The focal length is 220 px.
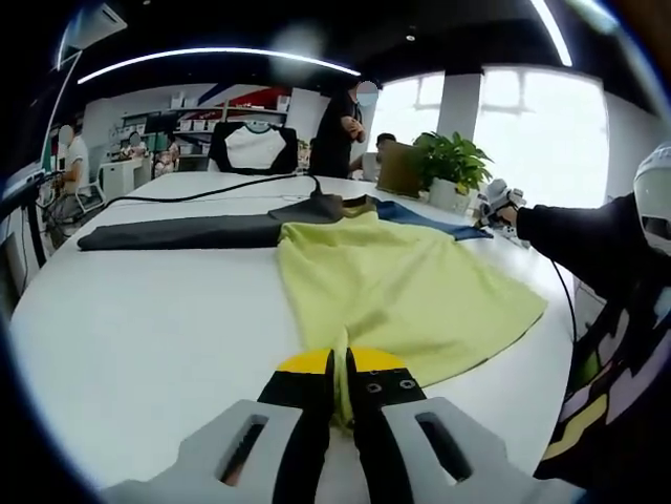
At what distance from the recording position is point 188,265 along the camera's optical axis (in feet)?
0.589

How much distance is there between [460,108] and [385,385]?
320.7 cm

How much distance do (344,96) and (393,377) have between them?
6.088 ft

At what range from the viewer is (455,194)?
858 millimetres

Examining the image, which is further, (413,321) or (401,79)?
(401,79)

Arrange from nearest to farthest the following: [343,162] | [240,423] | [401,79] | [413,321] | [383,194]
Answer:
1. [240,423]
2. [413,321]
3. [383,194]
4. [343,162]
5. [401,79]

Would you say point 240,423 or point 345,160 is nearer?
point 240,423

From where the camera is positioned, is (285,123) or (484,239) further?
(285,123)

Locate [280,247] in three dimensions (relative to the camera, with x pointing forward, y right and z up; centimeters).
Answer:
(23.6, -6.9, 0.2)

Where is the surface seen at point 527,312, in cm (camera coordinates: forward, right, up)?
(19.3, 22.9, -7.8)

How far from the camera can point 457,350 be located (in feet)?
0.447

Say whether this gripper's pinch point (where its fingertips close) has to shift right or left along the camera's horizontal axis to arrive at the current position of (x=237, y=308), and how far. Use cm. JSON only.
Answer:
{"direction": "left", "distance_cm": 7.7}

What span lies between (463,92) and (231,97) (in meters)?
4.592

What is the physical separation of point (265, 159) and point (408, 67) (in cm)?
342.7

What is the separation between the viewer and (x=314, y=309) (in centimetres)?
16.5

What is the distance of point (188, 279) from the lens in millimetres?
161

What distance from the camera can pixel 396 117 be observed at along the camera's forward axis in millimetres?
3334

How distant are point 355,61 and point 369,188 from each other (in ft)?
11.650

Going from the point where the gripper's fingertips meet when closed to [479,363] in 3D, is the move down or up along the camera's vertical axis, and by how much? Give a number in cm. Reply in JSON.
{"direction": "down", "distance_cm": 3.8}

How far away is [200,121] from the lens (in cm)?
338.9

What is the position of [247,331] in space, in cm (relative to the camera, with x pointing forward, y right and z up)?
(13.1, -6.4, -5.5)

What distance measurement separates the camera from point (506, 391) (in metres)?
0.101

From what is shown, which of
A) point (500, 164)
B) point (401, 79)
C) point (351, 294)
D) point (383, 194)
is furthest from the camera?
point (401, 79)

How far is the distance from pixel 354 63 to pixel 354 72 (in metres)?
0.206

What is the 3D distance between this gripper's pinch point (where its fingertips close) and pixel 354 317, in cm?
3.0

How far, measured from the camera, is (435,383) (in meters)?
0.114

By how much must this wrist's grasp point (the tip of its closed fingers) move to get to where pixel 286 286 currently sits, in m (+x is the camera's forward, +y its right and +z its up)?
(0.063, -0.047, 0.018)
